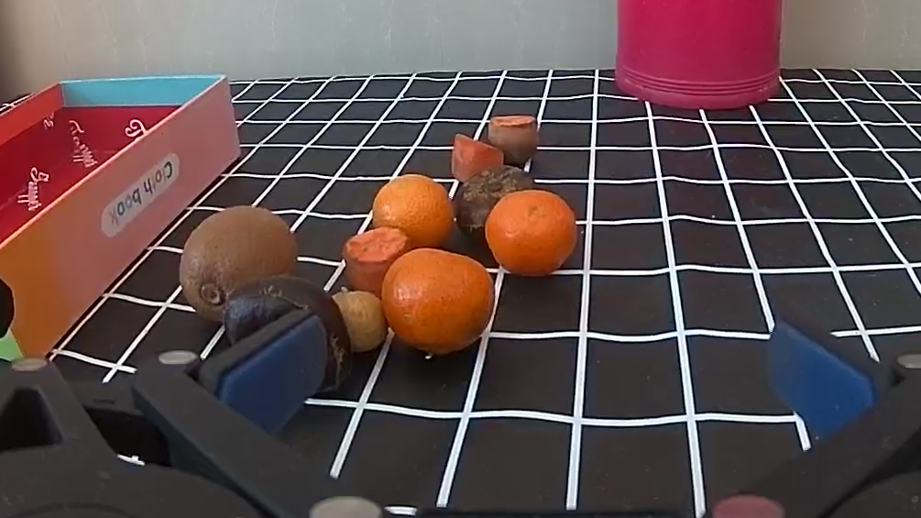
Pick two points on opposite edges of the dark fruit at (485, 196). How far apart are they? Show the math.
True size ≈ 4.0 cm
Edges: (458, 225), (514, 167)
Apparent size = √((514 - 458)² + (225 - 167)²) = 81 px
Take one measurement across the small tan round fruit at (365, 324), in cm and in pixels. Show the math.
True size ≈ 2.3 cm
Edges: (353, 291), (375, 348)
Apparent size = √((375 - 353)² + (348 - 291)²) = 61 px
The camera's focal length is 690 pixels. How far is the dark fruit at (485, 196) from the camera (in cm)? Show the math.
Depth = focal length · true size / apparent size = 690 · 4.0 / 81 = 34.1 cm
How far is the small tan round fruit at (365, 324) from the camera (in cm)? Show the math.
Depth = focal length · true size / apparent size = 690 · 2.3 / 61 = 26.0 cm
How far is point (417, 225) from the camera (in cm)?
30.3
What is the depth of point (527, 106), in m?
0.498
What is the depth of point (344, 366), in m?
0.237
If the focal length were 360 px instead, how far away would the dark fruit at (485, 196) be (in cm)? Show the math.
Depth = focal length · true size / apparent size = 360 · 4.0 / 81 = 17.8 cm
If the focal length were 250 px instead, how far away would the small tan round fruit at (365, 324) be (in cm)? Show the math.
Depth = focal length · true size / apparent size = 250 · 2.3 / 61 = 9.4 cm
